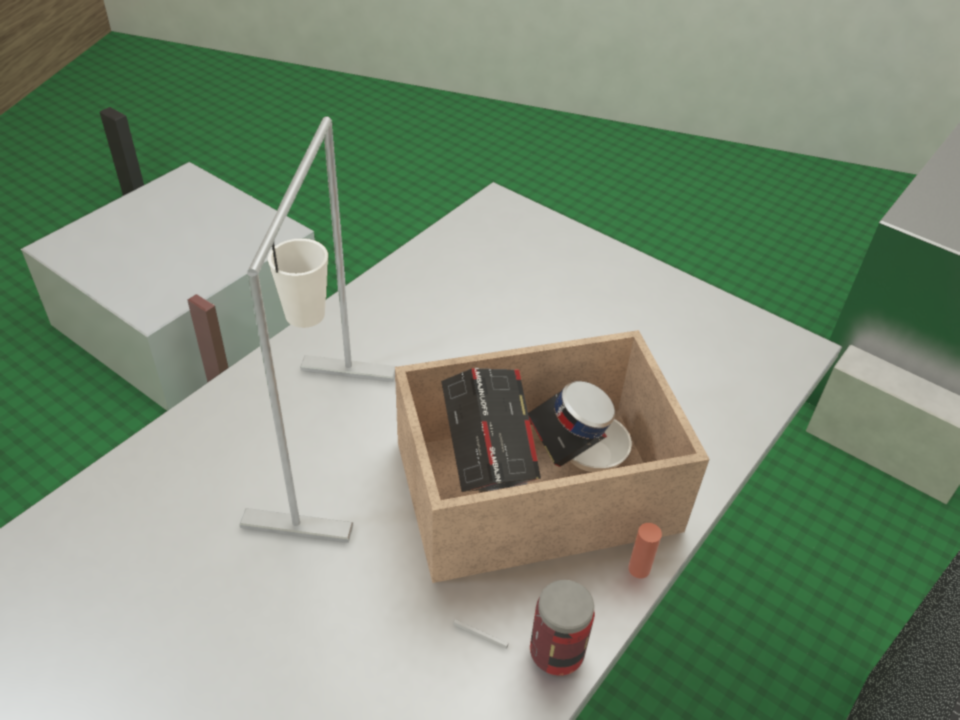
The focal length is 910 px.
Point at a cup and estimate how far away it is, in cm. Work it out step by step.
Pixel: (301, 287)
Opposite edges: (292, 240), (318, 323)
Size in the image = √((318 − 292)² + (323 − 240)²) = 87 px
Real size ≈ 10.7 cm
Depth = focal length × real size / size in the image = 910 × 10.7 / 87 = 111.9 cm
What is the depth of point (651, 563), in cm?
126.3
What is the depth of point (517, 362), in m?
1.363
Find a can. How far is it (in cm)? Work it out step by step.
Pixel: (584, 410)
Opposite edges: (561, 392), (607, 427)
Size in the image = √((607 − 561)² + (427 − 392)²) = 58 px
Real size ≈ 8.2 cm
Depth = focal length × real size / size in the image = 910 × 8.2 / 58 = 128.7 cm
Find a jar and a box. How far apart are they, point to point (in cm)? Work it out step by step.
Jar: pixel (562, 627), depth ≈ 109.3 cm
Box: pixel (490, 429), depth ≈ 119.8 cm
Difference across the image ≈ 24.5 cm
Depth difference = 119.8 − 109.3 = 10.5 cm
Distance = √(difference across the image² + depth difference²) = √(24.5² + 10.5²) = 26.7 cm
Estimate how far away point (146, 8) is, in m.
4.092
